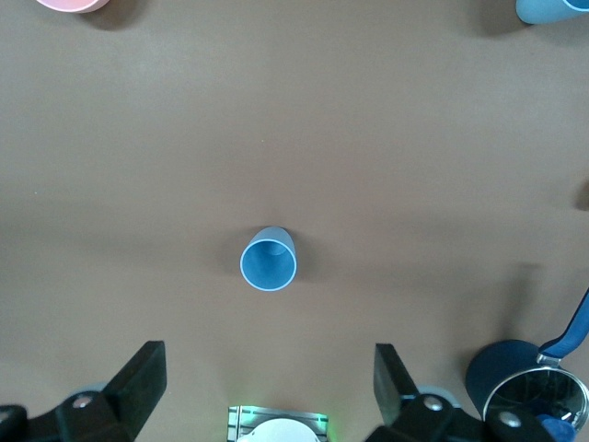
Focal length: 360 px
end effector tip to the cup located at x=269, y=258 distance ... 41.8 cm.
